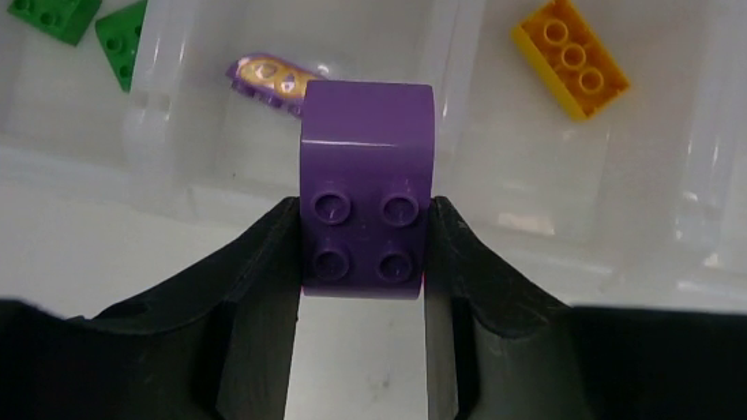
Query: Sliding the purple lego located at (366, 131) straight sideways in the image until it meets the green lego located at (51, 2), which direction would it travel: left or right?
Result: Left
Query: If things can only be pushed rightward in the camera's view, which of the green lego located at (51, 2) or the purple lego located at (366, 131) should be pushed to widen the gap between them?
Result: The purple lego
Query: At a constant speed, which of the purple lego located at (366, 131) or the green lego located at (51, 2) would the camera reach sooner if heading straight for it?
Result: The purple lego
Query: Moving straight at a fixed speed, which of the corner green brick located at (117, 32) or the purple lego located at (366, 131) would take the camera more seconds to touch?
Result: The corner green brick
